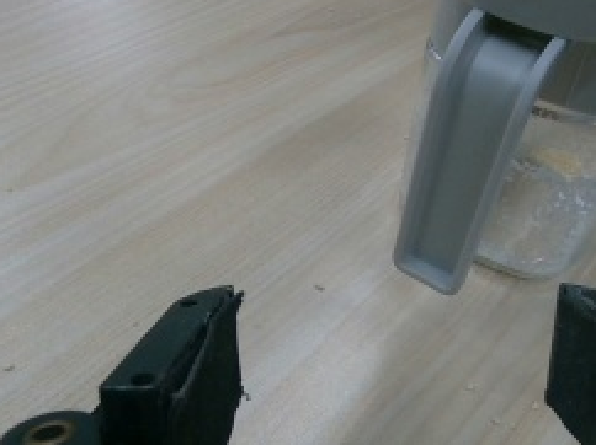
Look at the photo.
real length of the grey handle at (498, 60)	7.0 centimeters
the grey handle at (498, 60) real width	2.1 centimeters
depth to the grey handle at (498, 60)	12.0 centimeters
